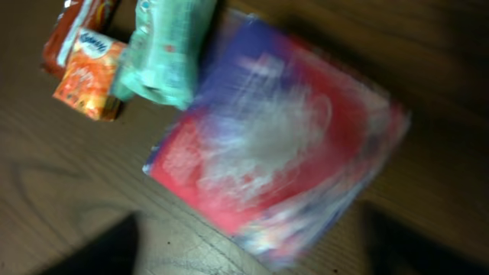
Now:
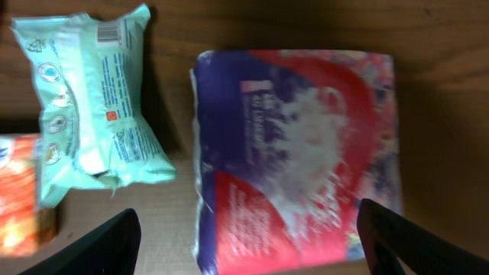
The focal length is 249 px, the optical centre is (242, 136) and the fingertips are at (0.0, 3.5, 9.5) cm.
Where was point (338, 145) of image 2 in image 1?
[303, 150]
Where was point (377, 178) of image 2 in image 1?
[314, 200]
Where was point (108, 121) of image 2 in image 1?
[167, 51]
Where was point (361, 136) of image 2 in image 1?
[327, 157]
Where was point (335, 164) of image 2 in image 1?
[289, 163]
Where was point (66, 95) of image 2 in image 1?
[150, 25]
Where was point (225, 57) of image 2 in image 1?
[260, 29]
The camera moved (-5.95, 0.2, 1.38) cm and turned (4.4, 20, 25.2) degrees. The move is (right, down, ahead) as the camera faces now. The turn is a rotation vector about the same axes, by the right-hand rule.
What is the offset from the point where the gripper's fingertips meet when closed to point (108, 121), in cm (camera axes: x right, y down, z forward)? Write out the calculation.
Match in image 1: (167, 51)
Lens distortion: small
Corrected for the turn = (167, 51) rotated by (-4.4, -20, -25.2) degrees = (28, 124)
Disparity in x = 28 - 108 = -80 px
Pixels from centre = 28 - 242 = -214 px
Depth = (focal length * move right - pixels from centre * move ahead) / disparity = (249 * (-5.95) - (-214) * 1.38) / (-80) = (-1481.55 - (-295.32)) / (-80) = -1186.23 / (-80) = 14.8 cm
Right of the camera = (x - centre x) * depth / focal length = (108 - 242) * 14.8 / 249 = -8.0 cm
Down from the camera = (y - centre y) * depth / focal length = (121 - 136) * 14.8 / 249 = -0.9 cm
Offset = (right, down, depth) - fingertips = (-8.0, -0.9, 14.8) - (0.0, 3.5, 9.5) = (-8.0, -4.4, 5.3) cm
Between the fingers? no
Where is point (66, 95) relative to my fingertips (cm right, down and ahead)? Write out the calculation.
Match in image 1: (150, 25)
Lens distortion: small
Corrected for the turn = (150, 25) rotated by (-4.4, -20, -25.2) degrees = (-10, 103)
Disparity in x = -10 - 66 = -76 px
Pixels from centre = -10 - 242 = -252 px
Depth = (focal length * move right - pixels from centre * move ahead) / disparity = (249 * (-5.95) - (-252) * 1.38) / (-76) = (-1481.55 - (-347.76)) / (-76) = -1133.79 / (-76) = 14.9 cm
Right of the camera = (x - centre x) * depth / focal length = (66 - 242) * 14.9 / 249 = -10.5 cm
Down from the camera = (y - centre y) * depth / focal length = (95 - 136) * 14.9 / 249 = -2.5 cm
Offset = (right, down, depth) - fingertips = (-10.5, -2.5, 14.9) - (0.0, 3.5, 9.5) = (-10.5, -6.0, 5.4) cm
Between the fingers? no
